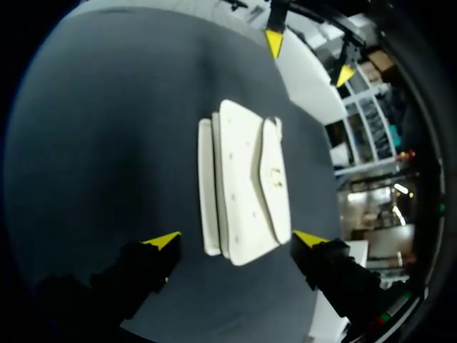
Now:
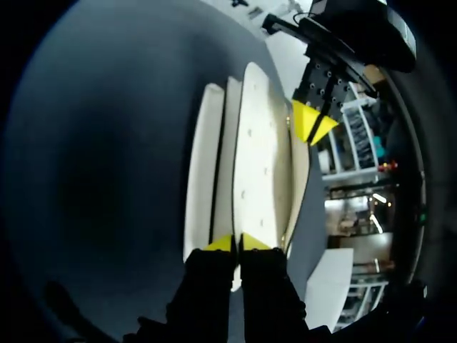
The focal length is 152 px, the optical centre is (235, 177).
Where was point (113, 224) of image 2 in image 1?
[156, 219]
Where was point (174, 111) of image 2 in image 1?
[192, 137]
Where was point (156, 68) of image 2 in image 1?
[172, 103]
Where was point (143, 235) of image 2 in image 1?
[177, 225]
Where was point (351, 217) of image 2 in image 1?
[374, 210]
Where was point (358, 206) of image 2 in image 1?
[382, 198]
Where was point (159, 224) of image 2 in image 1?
[188, 218]
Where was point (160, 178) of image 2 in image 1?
[187, 186]
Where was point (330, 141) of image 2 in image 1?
[347, 133]
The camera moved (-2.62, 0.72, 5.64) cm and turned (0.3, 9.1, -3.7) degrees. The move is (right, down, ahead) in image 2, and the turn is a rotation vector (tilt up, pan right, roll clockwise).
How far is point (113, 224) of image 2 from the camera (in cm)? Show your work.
Same point in image 1: (156, 219)
Lens distortion: too large to triangulate
Depth by eye ≈ 8.4 cm
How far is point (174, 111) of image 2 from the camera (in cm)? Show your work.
Same point in image 1: (192, 137)
Lens distortion: too large to triangulate
Depth by eye ≈ 14.0 cm
